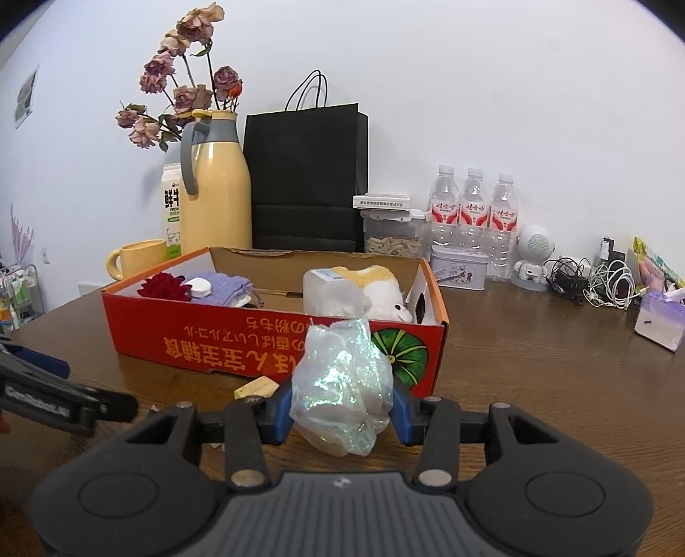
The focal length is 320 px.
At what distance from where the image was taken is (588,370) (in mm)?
277

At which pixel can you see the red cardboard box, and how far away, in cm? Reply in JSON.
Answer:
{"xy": [274, 345], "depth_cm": 23.7}

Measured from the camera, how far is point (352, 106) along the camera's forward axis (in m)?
0.488

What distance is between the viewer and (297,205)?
59.2 centimetres

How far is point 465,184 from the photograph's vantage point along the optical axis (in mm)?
589

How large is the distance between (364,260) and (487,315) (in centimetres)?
19.4

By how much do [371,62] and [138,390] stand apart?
72.8 cm

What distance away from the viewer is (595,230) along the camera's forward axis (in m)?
0.544

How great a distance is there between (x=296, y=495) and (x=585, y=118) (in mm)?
824

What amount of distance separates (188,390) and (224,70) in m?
0.582

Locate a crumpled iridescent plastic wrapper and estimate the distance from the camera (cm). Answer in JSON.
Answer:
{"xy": [343, 381], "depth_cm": 11.9}

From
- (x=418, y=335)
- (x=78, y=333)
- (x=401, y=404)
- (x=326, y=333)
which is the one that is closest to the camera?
(x=401, y=404)

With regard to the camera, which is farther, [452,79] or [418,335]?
[452,79]

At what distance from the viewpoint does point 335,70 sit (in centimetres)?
56.7

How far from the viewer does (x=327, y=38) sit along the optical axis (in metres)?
0.536

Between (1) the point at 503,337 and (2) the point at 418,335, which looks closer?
(2) the point at 418,335

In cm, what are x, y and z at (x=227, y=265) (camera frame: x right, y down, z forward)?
(-18.0, -6.7, 46.7)

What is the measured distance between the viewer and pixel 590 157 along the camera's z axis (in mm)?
489

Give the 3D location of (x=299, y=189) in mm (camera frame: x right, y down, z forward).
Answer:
(-84, -231, 581)
